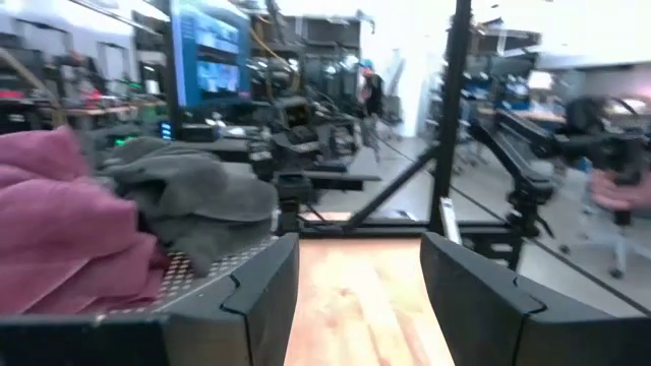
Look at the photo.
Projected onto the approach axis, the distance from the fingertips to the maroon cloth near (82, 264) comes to 13.5 cm.
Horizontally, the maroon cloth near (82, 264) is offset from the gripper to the left.
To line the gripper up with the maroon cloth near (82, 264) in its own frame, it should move 21.5 cm left and 9.9 cm down.
